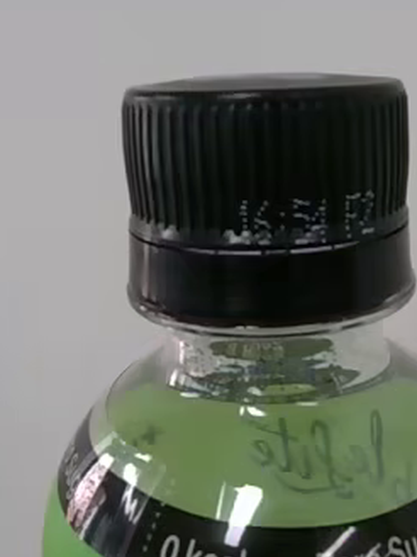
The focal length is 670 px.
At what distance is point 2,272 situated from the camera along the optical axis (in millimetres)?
366

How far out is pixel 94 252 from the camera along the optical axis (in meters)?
0.33

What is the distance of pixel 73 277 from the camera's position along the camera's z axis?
341mm

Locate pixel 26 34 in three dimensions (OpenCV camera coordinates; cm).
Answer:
(-7.8, -10.5, 30.9)

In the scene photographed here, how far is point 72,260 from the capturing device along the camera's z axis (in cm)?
33.8

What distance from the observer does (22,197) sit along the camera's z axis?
339 mm

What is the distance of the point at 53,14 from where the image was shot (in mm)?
299

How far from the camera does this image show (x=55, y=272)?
346 mm

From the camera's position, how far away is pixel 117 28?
11.19 inches

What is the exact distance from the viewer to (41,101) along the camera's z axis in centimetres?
31.5
